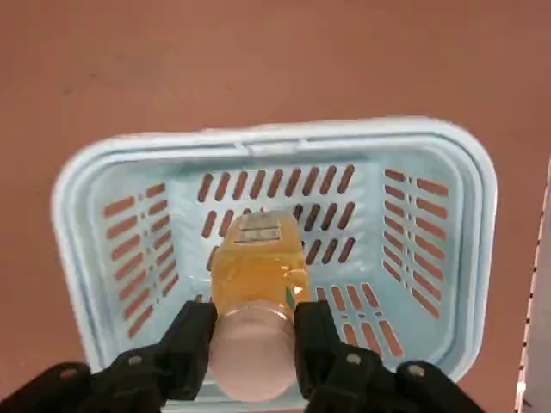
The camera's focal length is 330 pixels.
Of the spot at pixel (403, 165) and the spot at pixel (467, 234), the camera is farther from the spot at pixel (403, 165).
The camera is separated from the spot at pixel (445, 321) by 293 millimeters.
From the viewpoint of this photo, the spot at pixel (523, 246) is 444 millimeters away.
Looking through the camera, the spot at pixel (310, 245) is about 437 millimeters away.
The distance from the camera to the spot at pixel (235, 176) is 412 millimeters.
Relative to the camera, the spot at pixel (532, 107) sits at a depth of 400 millimeters.
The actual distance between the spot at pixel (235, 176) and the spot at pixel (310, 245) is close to 132 millimeters.
